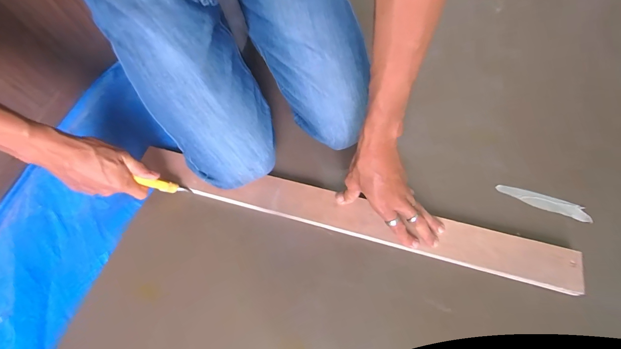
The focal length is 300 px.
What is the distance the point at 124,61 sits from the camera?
38.2 centimetres

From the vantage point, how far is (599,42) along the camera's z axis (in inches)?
22.47

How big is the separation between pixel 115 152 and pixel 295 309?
0.34 metres

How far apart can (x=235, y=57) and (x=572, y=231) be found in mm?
553

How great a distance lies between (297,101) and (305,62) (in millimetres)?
59

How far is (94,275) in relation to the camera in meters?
0.45

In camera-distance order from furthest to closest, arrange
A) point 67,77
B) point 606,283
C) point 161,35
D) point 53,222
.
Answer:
point 67,77 > point 53,222 > point 606,283 > point 161,35

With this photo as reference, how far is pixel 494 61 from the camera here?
1.919 feet

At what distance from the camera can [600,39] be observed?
22.70 inches

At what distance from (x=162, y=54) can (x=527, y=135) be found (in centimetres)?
56.6

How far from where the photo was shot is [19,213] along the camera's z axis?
0.45 metres

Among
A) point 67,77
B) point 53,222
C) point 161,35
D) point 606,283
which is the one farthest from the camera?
point 67,77

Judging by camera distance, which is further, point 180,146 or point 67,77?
point 67,77

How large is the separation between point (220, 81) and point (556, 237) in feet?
1.72

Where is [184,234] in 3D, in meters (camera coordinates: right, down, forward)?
(-0.209, 0.100, 0.501)

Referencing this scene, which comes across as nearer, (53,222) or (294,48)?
(294,48)

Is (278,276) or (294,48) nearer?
(294,48)

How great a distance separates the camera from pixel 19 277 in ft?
1.37

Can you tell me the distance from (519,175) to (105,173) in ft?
2.01

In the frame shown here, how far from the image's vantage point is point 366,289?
43.7cm

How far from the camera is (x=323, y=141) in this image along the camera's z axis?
47.7 cm

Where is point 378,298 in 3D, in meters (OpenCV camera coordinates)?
(0.095, 0.175, 0.428)

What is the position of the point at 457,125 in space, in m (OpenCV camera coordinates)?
(0.257, -0.087, 0.530)
